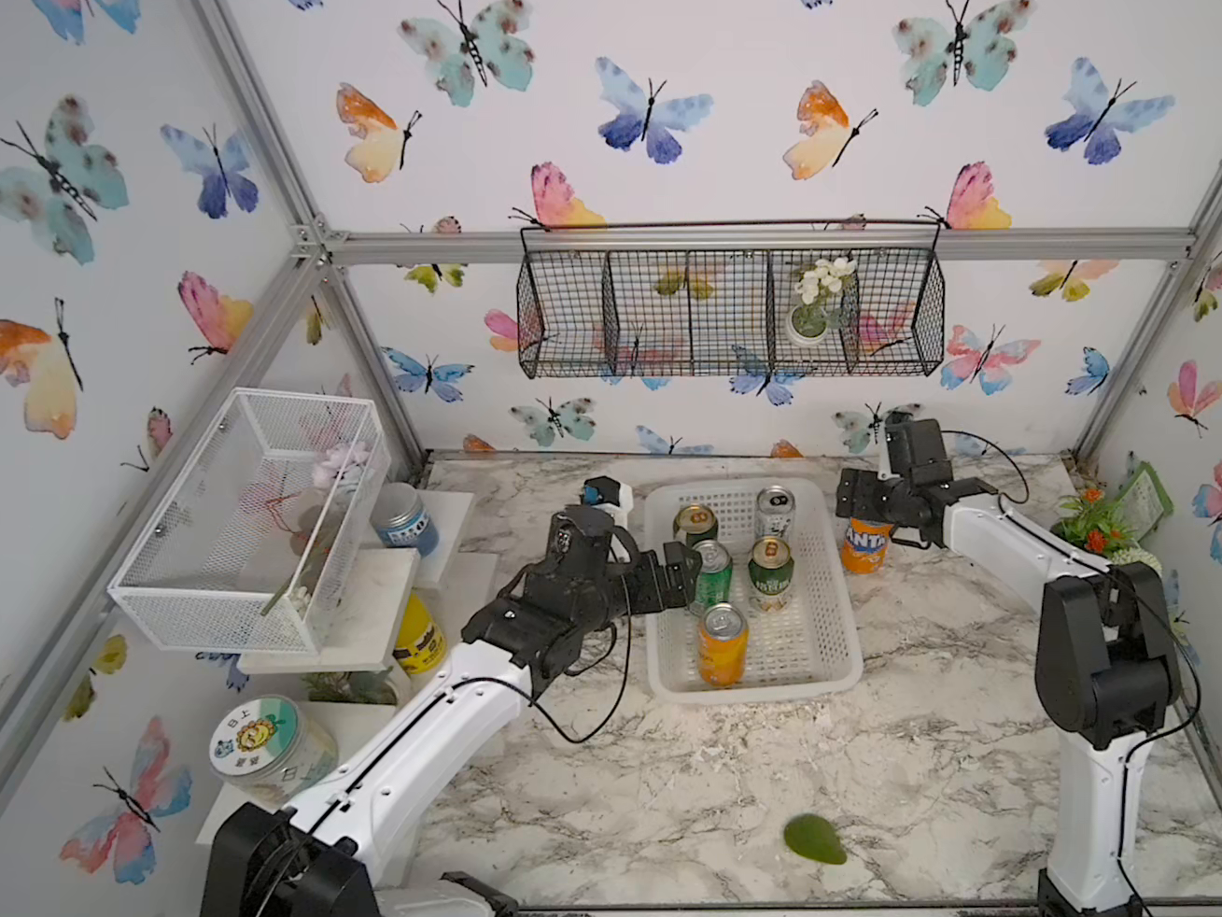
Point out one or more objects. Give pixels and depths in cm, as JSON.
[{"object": "silver drink can", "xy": [775, 504], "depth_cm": 97.5}, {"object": "orange yellow Schweppes can", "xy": [723, 629], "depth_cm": 88.6}, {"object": "white flowers in vase", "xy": [807, 322], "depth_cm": 97.6}]
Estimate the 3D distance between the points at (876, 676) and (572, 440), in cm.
65.2
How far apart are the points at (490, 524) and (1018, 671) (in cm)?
82.9
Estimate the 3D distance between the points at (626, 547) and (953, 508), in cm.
33.9
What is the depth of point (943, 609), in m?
1.039
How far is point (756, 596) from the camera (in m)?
0.994
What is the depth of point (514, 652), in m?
0.554
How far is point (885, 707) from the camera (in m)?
0.943
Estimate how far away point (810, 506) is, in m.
1.035
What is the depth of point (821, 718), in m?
0.932
